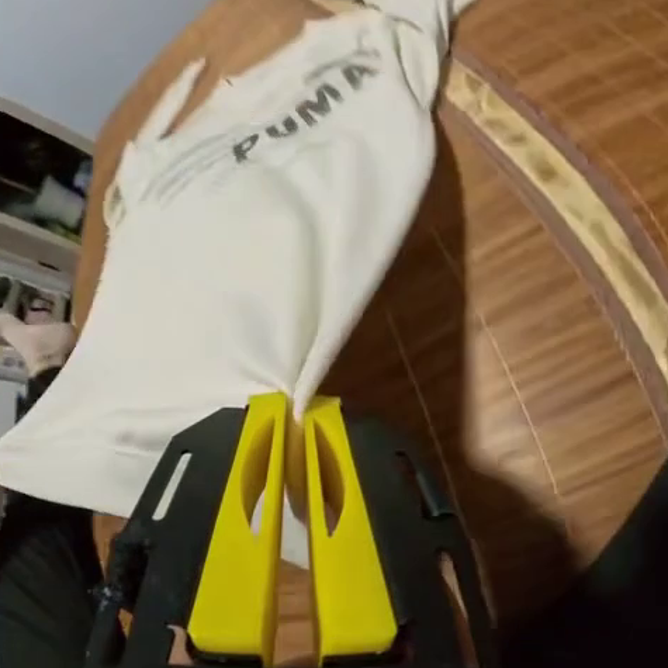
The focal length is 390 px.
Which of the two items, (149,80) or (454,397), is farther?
(149,80)

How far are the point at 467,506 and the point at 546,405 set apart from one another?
0.277 ft

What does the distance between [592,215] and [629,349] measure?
10.2cm

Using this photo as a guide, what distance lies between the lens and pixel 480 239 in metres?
0.298

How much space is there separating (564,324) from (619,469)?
99 mm

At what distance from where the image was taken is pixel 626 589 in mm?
162

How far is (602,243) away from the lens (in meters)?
0.244

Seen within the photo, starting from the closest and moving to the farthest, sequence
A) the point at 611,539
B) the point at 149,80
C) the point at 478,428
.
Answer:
the point at 611,539 < the point at 478,428 < the point at 149,80

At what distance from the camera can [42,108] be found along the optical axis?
5.198ft

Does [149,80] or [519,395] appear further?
[149,80]

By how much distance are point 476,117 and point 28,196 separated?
11.544 feet

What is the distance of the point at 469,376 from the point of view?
26.9 centimetres

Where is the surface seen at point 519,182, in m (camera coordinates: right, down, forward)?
(0.149, -0.126, 0.294)

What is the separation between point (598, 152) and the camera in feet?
0.862

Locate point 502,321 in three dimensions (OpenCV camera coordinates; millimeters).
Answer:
(119, -12, 268)

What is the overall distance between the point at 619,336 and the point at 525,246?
0.094 m

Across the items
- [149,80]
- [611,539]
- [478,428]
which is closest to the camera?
[611,539]

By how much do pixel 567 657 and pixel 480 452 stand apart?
149 mm

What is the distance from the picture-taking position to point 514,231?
285 mm

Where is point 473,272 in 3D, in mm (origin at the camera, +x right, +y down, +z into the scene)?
(105, -49, 293)

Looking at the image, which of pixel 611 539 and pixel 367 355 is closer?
pixel 611 539

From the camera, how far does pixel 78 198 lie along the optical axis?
2.758 m

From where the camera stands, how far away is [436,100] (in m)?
0.368
